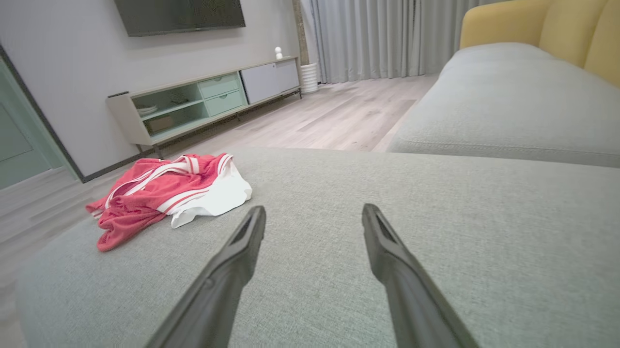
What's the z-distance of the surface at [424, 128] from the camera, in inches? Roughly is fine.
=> 22
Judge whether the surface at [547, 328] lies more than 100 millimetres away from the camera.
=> Yes
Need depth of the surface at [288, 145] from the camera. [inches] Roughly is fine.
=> 66
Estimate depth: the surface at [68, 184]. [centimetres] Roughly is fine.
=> 178
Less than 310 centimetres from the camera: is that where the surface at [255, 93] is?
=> Yes
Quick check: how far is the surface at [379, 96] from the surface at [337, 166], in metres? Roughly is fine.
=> 2.41
